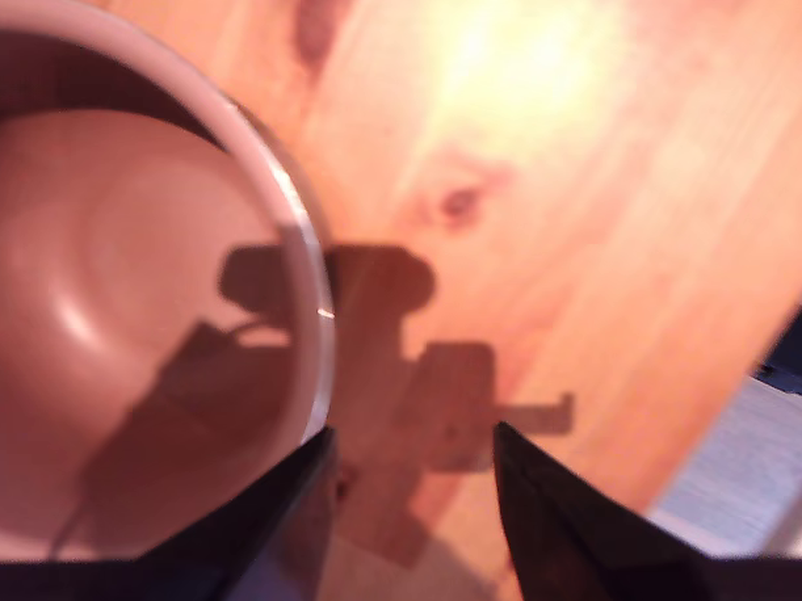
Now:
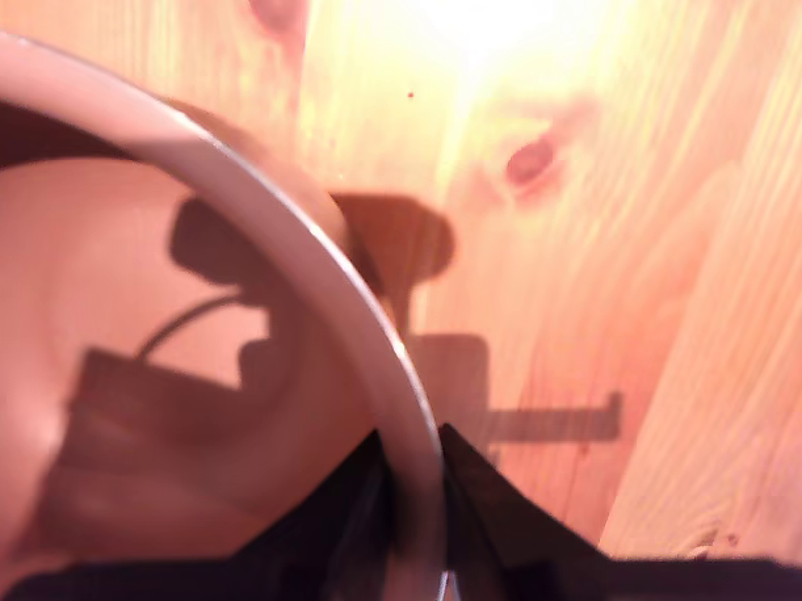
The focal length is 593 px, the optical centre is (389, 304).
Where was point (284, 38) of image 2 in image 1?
[311, 68]
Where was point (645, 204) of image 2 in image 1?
[533, 255]
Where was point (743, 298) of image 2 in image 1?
[589, 345]
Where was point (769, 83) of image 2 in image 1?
[636, 194]
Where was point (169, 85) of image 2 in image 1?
[222, 76]
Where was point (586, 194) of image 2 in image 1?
[493, 237]
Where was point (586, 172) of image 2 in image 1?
[496, 221]
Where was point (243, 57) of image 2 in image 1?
[279, 71]
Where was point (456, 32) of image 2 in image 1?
[429, 97]
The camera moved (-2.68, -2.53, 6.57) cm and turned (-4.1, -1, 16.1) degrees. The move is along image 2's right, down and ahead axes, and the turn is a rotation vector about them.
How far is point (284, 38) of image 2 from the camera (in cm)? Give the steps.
Same point in image 1: (311, 68)
Lens distortion: small
With the camera's turn undone = (311, 68) rotated by (4.1, 1, -16.1) degrees = (249, 49)
Shift in x = 249 − 284 = -35 px
Pixels from centre = 249 − 389 = -140 px
Depth = (focal length × move right − pixels from centre × move ahead) ÷ shift = (593 × (-2.68) − (-140) × 6.57) ÷ (-35) = (-1589.24 − (-919.8)) ÷ (-35) = -669.44 ÷ (-35) = 19.1 cm
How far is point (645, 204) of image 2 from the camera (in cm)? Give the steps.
Same point in image 1: (533, 255)
Lens distortion: small
With the camera's turn undone = (533, 255) rotated by (4.1, 1, -16.1) degrees = (520, 172)
Shift in x = 520 − 645 = -125 px
Pixels from centre = 520 − 389 = 131 px
Depth = (focal length × move right − pixels from centre × move ahead) ÷ shift = (593 × (-2.68) − 131 × 6.57) ÷ (-125) = (-1589.24 − 860.67) ÷ (-125) = -2449.91 ÷ (-125) = 19.6 cm
